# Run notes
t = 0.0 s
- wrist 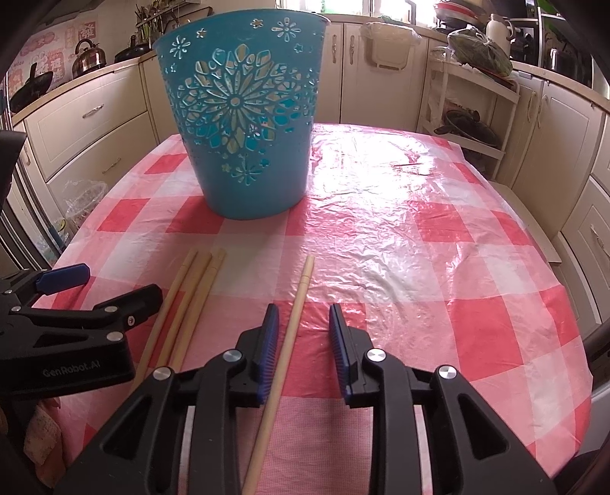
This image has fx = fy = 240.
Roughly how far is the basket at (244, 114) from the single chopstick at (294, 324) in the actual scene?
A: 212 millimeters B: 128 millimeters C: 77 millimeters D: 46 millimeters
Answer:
B
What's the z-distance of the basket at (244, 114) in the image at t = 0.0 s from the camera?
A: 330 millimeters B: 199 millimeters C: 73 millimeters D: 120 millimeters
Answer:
D
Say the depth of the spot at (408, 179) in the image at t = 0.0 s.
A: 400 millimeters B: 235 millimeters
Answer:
B
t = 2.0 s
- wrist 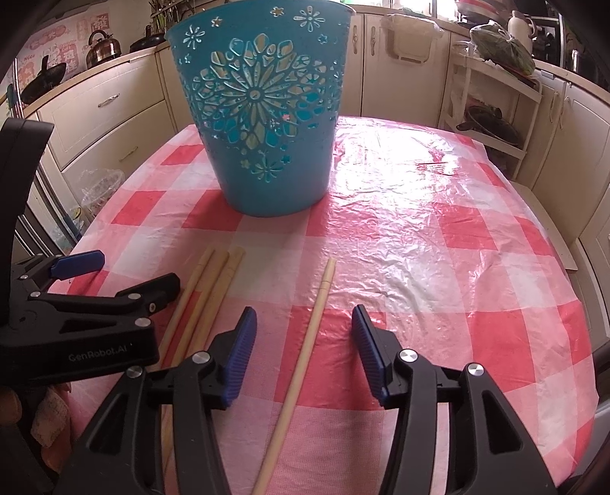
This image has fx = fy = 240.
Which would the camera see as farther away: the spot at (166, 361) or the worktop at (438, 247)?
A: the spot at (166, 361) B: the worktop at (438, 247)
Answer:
B
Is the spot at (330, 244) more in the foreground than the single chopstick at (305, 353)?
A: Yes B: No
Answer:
B
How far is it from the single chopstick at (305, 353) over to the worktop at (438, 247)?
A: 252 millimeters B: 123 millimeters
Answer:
B
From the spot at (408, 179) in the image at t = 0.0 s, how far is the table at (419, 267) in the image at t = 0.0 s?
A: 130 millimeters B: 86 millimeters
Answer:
A
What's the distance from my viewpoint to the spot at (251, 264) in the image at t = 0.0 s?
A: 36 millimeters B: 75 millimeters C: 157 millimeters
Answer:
C
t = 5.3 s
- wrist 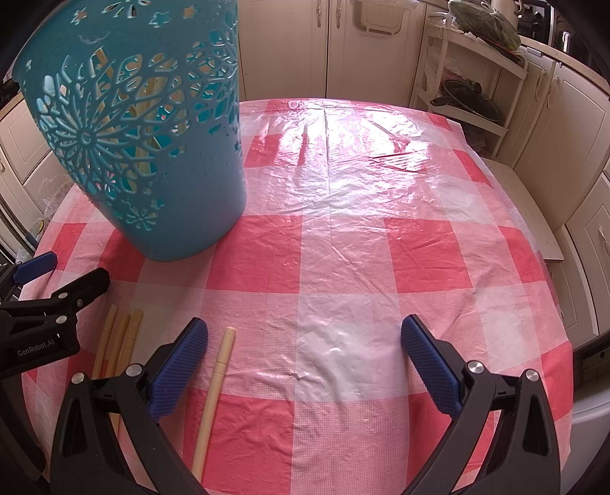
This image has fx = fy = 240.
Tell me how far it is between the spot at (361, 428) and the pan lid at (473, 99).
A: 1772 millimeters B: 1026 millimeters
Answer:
B
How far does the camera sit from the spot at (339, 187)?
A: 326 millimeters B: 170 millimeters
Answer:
B
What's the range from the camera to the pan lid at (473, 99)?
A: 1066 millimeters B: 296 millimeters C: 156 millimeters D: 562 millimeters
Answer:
D
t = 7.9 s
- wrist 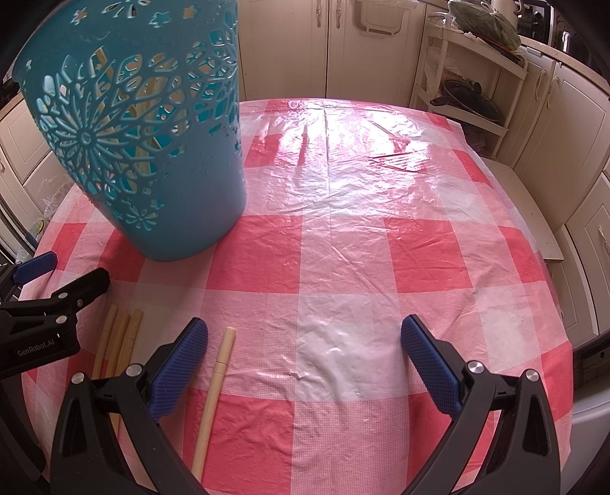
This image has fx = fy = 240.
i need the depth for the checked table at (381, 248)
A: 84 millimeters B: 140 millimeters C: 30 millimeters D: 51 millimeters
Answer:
B
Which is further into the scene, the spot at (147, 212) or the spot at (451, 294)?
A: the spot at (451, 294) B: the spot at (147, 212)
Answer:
A
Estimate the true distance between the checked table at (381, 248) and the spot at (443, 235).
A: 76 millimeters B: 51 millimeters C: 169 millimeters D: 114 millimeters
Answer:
B
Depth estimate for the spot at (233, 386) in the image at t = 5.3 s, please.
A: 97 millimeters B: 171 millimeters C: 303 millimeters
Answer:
A
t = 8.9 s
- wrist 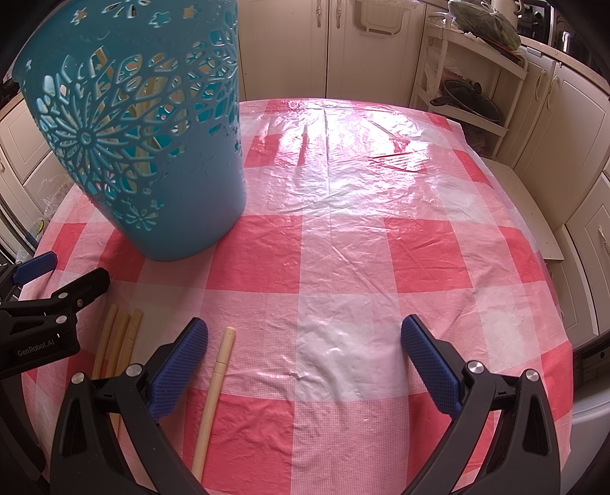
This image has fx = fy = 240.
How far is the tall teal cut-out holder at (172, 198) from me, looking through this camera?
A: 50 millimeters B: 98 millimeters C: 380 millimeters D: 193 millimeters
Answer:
B
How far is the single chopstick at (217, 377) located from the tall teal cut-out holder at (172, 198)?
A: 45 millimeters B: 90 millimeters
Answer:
B
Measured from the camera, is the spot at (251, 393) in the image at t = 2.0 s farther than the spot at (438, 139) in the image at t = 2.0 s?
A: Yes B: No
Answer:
B
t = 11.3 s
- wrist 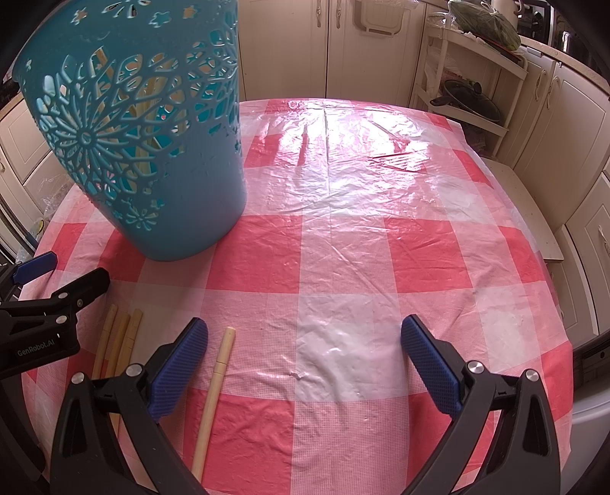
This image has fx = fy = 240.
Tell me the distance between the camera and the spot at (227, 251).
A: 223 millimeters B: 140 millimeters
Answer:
B
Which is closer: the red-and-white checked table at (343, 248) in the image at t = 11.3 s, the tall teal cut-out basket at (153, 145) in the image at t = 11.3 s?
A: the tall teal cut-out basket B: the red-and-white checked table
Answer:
A
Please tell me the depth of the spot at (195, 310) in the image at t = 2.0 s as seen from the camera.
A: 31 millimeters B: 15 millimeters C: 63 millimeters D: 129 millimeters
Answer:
D
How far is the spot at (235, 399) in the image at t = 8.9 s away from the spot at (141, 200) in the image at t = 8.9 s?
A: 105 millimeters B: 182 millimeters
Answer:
A
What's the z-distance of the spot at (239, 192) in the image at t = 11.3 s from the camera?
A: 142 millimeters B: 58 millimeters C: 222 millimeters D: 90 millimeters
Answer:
A
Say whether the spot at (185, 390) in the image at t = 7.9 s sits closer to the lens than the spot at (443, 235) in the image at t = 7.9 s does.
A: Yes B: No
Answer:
A
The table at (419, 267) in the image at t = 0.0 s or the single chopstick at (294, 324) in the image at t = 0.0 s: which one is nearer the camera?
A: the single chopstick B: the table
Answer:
A
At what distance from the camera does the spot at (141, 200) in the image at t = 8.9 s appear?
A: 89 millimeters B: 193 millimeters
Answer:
A
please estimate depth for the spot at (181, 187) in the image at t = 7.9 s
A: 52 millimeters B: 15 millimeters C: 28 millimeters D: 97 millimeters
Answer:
D
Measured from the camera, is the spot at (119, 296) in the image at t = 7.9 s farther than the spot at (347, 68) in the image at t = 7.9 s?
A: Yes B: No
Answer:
B
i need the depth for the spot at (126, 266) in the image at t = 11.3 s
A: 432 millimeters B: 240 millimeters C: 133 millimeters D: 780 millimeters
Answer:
C
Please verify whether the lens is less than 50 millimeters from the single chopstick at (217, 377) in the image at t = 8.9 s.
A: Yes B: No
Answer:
B
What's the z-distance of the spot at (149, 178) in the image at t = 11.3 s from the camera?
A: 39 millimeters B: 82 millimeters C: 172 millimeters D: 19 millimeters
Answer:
B
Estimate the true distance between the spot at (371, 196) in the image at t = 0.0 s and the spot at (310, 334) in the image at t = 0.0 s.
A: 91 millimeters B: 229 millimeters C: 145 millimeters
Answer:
C
